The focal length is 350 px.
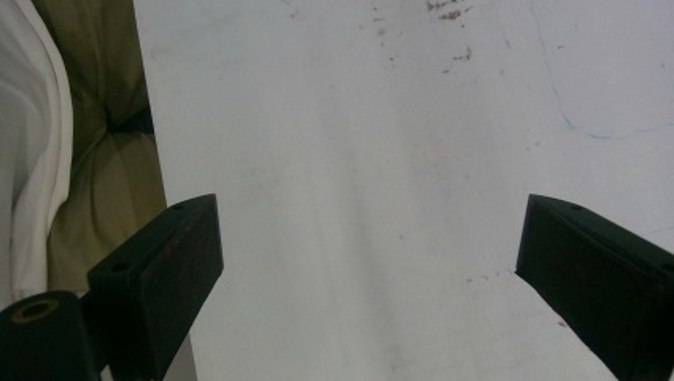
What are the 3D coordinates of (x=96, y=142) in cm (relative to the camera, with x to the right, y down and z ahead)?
(-26.3, -5.2, 37.6)

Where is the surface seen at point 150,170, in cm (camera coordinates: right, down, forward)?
(-20.2, -2.1, 37.4)

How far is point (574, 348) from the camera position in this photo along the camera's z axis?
9.51 inches

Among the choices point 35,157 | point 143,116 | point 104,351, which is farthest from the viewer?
point 143,116

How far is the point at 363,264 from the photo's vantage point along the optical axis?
250 millimetres

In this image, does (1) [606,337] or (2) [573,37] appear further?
(2) [573,37]

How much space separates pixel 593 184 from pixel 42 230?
0.47 metres

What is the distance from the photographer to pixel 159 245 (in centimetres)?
6.9

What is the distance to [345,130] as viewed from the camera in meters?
0.26

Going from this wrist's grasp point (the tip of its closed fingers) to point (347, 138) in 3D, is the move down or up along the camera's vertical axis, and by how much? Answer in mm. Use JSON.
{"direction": "up", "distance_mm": 44}

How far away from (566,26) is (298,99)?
21.1 cm

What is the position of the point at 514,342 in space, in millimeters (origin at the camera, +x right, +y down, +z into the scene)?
(126, 108, 243)

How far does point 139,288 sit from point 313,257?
19.5 cm

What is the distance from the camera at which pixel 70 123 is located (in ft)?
1.09

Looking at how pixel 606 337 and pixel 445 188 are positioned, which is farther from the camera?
pixel 445 188

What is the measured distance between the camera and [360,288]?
0.817 ft

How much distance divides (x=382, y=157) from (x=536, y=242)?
0.561ft

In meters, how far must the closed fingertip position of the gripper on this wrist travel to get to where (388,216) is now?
0.14

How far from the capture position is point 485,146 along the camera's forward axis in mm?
255

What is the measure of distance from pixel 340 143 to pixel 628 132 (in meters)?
0.21

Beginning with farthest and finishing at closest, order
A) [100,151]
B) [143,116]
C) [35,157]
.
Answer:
[143,116], [100,151], [35,157]

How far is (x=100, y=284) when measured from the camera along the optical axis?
60 millimetres

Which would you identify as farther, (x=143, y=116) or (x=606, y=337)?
(x=143, y=116)

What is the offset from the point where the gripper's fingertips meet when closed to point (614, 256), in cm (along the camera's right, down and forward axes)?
(4.5, 0.6, -4.6)

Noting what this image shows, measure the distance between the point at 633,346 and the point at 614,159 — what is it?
0.801ft

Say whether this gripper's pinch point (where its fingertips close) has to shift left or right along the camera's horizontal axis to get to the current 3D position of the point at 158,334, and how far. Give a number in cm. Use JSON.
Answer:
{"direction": "left", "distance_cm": 4.3}

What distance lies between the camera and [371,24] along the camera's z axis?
0.864 ft
